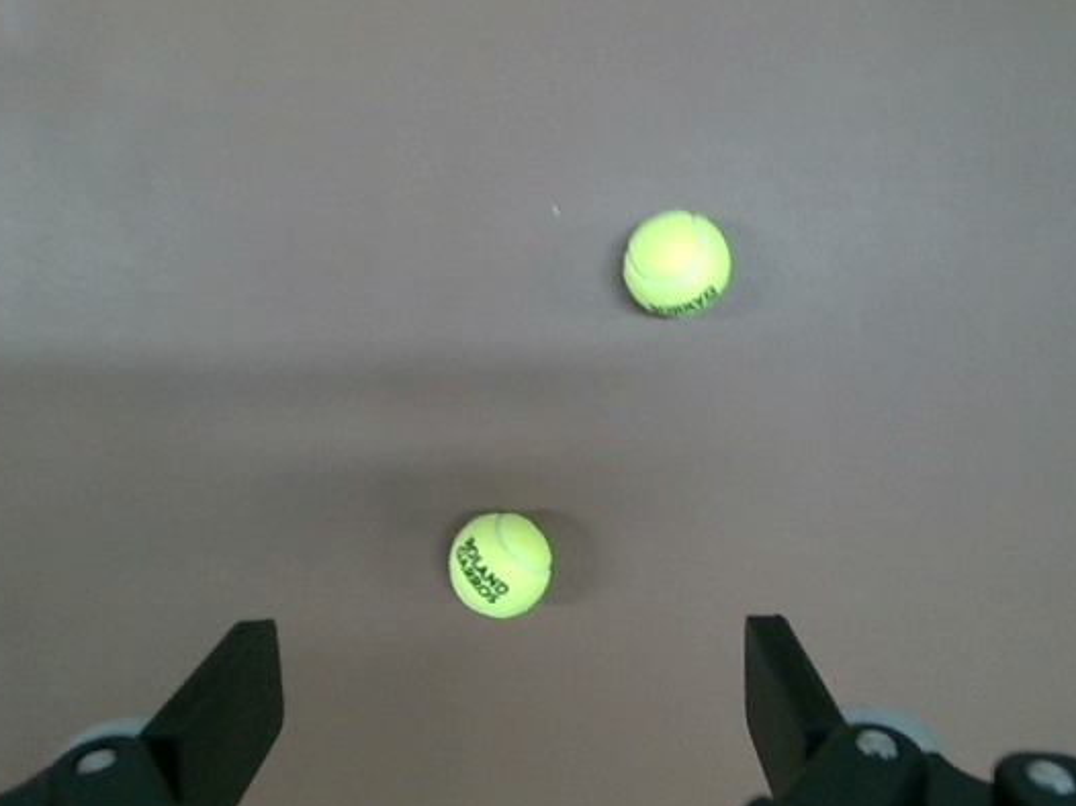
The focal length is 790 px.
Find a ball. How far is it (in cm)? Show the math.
Location: (676, 258)
Endpoints: (624, 263), (729, 263)
Apparent span = 729 - 624 = 105 px
Real span ≈ 6.5 cm
Depth = focal length · real span / apparent span = 790 · 6.5 / 105 = 48.9 cm
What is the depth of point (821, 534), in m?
0.55
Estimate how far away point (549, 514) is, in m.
0.56
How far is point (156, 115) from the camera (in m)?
0.56
